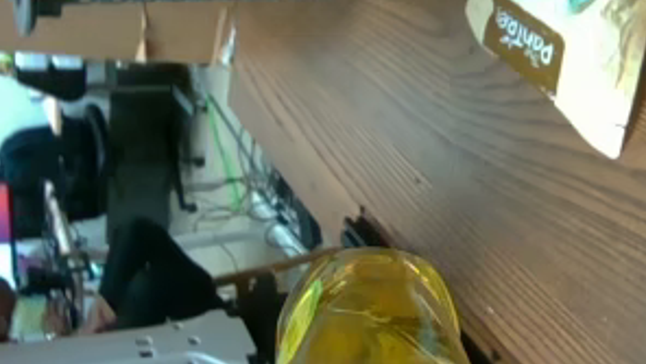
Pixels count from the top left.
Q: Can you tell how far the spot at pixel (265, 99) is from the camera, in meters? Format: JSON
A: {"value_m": 0.87}
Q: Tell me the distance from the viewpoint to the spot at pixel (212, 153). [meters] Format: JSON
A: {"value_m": 3.64}
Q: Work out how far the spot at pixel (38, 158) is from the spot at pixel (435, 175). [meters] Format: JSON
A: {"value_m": 3.49}
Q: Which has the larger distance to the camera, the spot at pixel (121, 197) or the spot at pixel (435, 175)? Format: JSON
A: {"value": "spot at pixel (121, 197)"}
